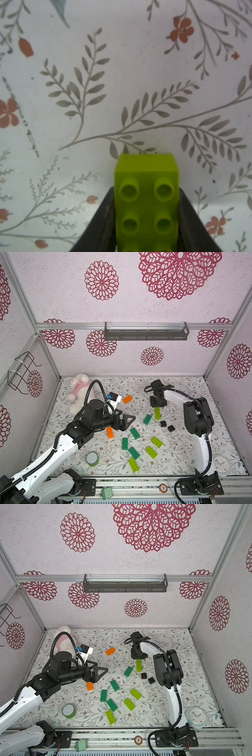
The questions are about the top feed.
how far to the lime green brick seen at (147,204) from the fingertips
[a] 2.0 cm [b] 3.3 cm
a

